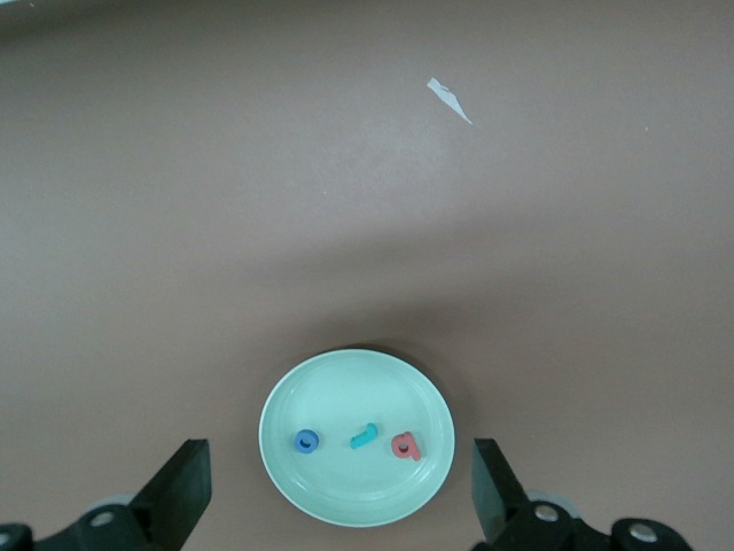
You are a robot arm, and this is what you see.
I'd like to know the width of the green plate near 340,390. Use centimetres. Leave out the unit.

19.6

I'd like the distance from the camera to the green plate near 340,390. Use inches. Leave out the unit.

18.0

